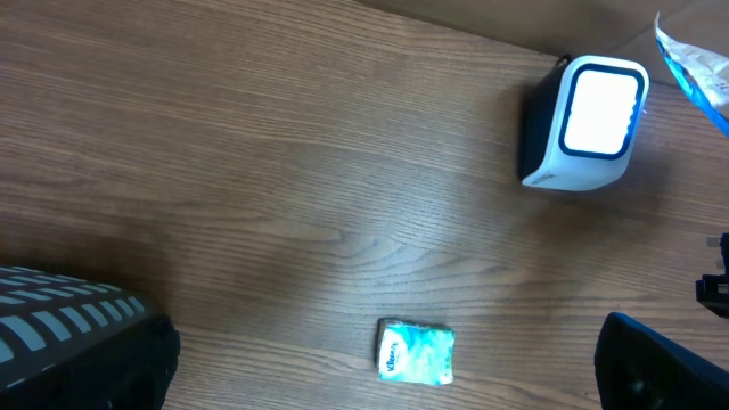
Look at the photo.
The 3D distance between pixel column 378, row 257 and pixel column 96, row 142 comes to 0.31 meters.
The depth of pixel column 96, row 142 is 0.37 meters.
The range from the camera to pixel column 240, row 308 is 0.37 meters.
